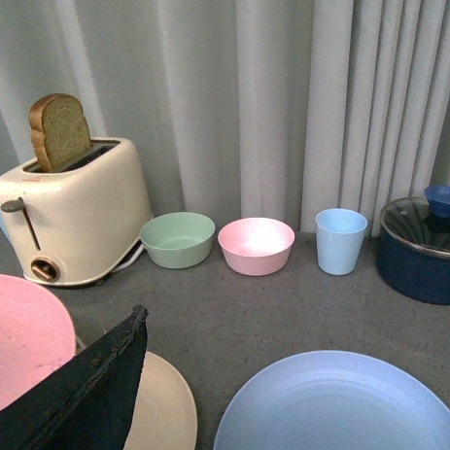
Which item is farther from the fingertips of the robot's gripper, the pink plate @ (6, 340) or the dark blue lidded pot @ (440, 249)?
The dark blue lidded pot.
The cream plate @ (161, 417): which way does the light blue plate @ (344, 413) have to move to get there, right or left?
Left.
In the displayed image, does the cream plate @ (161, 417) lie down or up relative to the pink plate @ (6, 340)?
Down.
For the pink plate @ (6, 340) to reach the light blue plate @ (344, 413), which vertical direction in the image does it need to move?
Down.
